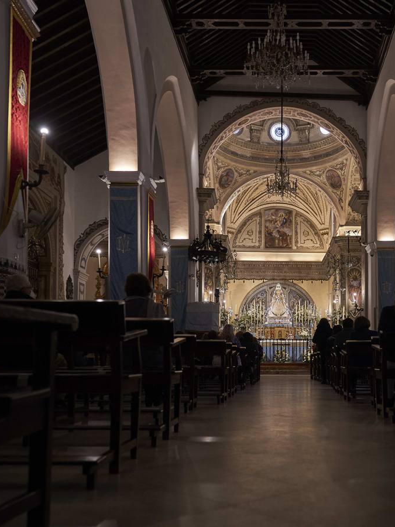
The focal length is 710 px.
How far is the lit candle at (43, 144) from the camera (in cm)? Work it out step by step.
Opposite edges: (43, 127), (43, 165)
True size: about 35.5 cm
Size in the image = 165 - 127 = 38 px
Depth = focal length * true size / size in the image = 710 * 35.5 / 38 = 663.3 cm
